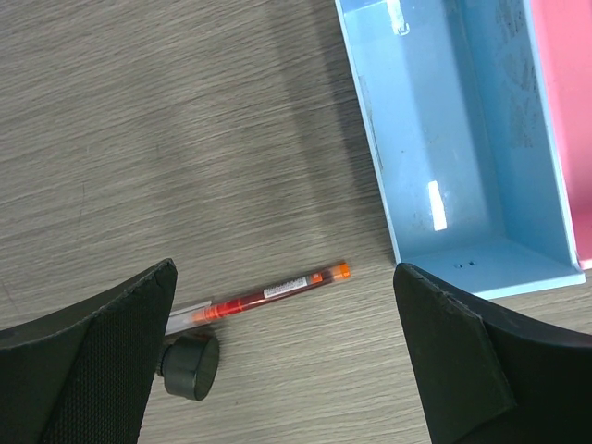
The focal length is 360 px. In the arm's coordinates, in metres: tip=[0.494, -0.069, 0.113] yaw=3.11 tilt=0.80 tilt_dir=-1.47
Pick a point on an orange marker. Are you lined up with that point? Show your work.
Orange marker: pixel (198, 314)
Where the gripper would land if it went straight down: (308, 240)
Offset right in the picture ≈ -0.075 m
Offset up in the picture ≈ -0.052 m
Picture right, in the arm's axes = (cos(yaw), sin(yaw)) = (cos(3.11), sin(3.11)) = (-1.000, 0.032)
Picture up, in the arm's axes = (-sin(yaw), cos(yaw)) = (-0.032, -1.000)
Move = offset right × picture right + offset up × picture up = -0.075 × (-1.000, 0.032) + (-0.052) × (-0.032, -1.000) = (0.077, 0.050) m
Target = tip + move = (0.494, -0.069) + (0.077, 0.050) = (0.571, -0.019) m
Length of the move = √(0.077² + 0.050²) = 0.092 m
Lined up (within 0.02 m)? 0.092 ≥ 0.02, so no
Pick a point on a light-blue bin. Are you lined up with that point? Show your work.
Light-blue bin: pixel (447, 69)
Where the gripper would land if it went straight down: (308, 240)
Offset right in the picture ≈ 0.084 m
Offset up in the picture ≈ 0.106 m
Picture right, in the arm's axes = (cos(yaw), sin(yaw)) = (cos(3.11), sin(3.11)) = (-1.000, 0.032)
Picture up, in the arm's axes = (-sin(yaw), cos(yaw)) = (-0.032, -1.000)
Move = offset right × picture right + offset up × picture up = 0.084 × (-1.000, 0.032) + 0.106 × (-0.032, -1.000) = (-0.087, -0.103) m
Target = tip + move = (0.494, -0.069) + (-0.087, -0.103) = (0.407, -0.172) m
Length of the move = √((-0.087)² + (-0.103)²) = 0.135 m
Lined up (within 0.02 m)? 0.135 ≥ 0.02, so no
